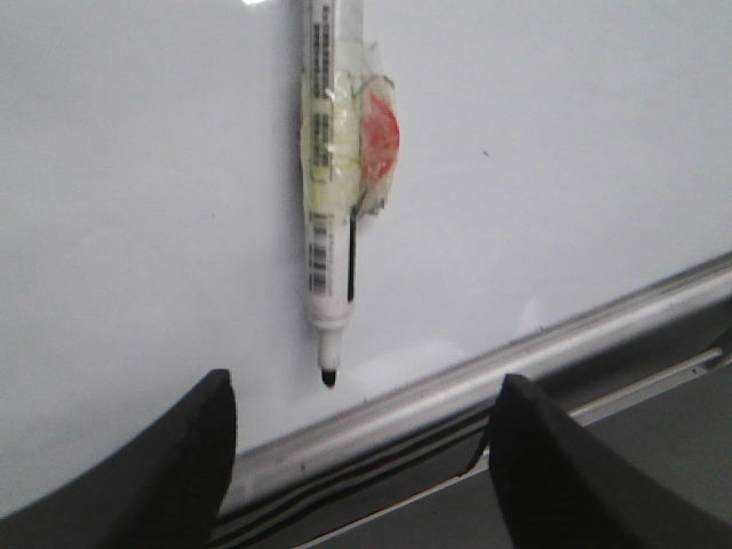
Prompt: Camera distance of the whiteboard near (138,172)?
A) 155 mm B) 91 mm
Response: A

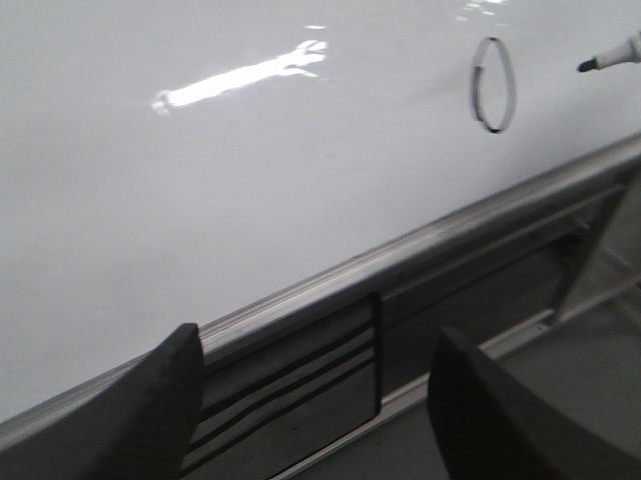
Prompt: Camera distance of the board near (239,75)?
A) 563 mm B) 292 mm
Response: B

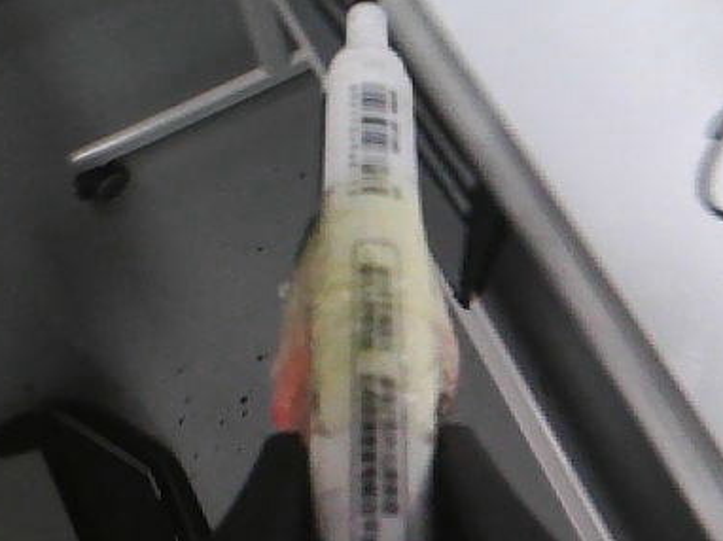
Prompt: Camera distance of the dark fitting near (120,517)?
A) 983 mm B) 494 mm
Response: A

